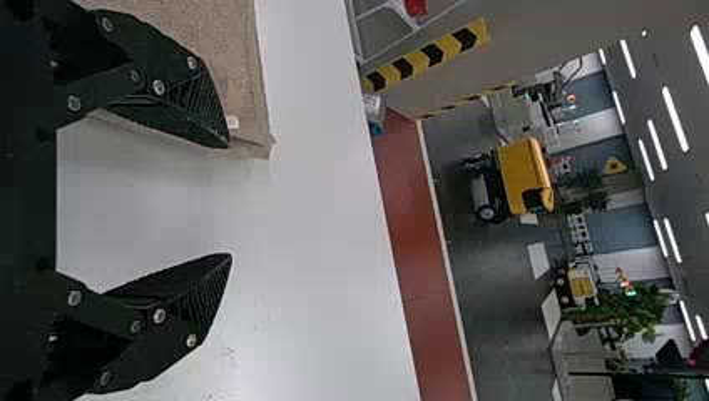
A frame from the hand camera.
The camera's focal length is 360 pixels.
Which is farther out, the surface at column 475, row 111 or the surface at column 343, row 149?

surface at column 475, row 111

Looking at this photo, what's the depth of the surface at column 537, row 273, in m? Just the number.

6.26

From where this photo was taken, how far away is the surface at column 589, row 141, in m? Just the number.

12.38

